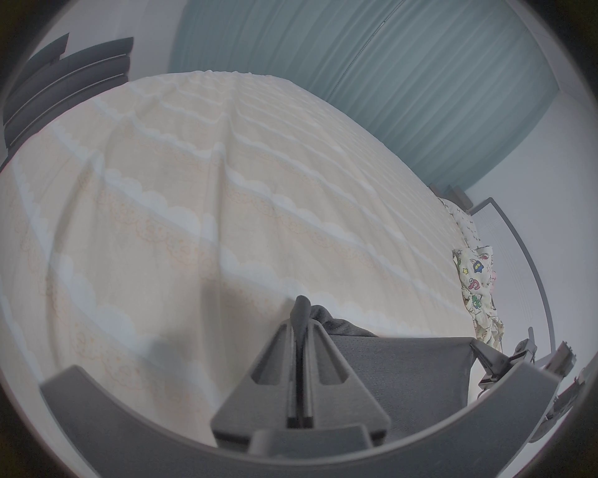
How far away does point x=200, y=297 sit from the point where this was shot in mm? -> Approximately 79mm
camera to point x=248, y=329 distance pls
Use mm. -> Approximately 83mm
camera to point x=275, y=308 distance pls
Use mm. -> Approximately 97mm
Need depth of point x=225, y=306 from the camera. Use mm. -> Approximately 83mm
